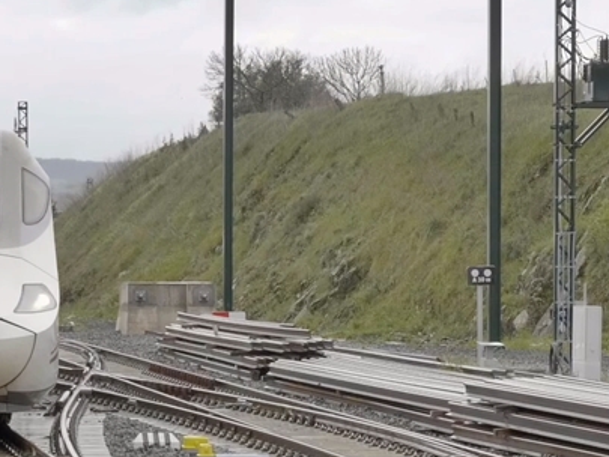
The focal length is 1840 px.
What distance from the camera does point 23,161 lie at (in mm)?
19597

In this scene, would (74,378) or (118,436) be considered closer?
(118,436)

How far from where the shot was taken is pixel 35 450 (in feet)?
58.1

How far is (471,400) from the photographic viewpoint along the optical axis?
20008 millimetres

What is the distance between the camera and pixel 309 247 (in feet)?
205

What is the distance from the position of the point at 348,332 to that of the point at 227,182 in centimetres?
552

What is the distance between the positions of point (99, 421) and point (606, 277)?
2311 centimetres

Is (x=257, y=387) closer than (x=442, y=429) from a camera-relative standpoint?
No

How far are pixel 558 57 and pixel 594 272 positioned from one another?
53.2 ft

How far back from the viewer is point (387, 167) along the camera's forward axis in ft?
211

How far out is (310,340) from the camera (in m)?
31.1

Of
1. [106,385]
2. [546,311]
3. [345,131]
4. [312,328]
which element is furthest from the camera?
[345,131]

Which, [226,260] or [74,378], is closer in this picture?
[74,378]

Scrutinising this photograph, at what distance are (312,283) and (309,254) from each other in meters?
2.85

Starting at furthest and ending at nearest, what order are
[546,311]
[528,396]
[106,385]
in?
[546,311] > [106,385] > [528,396]

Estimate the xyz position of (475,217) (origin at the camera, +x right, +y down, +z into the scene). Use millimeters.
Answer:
(5011, -332, 53698)

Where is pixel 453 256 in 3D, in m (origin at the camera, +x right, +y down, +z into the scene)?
(4.17, 0.78, 51.44)

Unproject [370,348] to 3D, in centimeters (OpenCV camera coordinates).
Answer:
(141, 255, 3928)

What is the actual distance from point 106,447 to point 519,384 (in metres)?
4.54

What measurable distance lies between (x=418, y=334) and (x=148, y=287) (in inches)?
295

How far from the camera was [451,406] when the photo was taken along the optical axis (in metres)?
20.1

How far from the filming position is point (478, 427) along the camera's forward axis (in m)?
19.5

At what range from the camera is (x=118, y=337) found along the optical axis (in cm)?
4653
